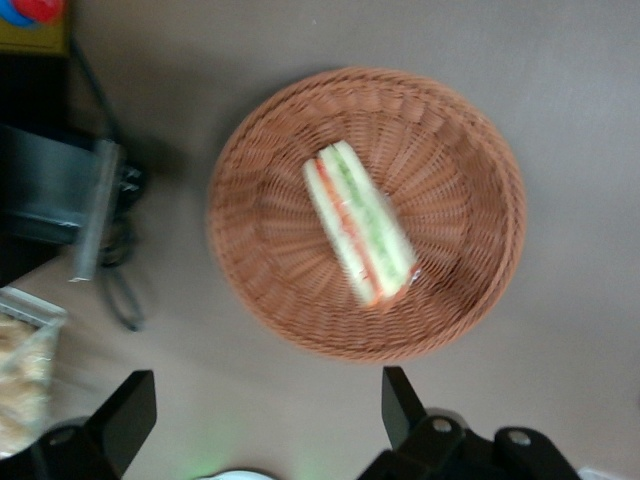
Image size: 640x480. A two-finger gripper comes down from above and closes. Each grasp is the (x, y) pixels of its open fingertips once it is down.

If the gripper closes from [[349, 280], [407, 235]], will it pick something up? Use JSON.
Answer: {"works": true}

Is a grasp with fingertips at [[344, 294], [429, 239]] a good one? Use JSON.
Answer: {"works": true}

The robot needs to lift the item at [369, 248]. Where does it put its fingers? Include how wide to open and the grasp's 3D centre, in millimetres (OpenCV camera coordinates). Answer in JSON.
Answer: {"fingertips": [[338, 284], [415, 225]], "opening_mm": 81, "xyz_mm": [42, 9, 315]}

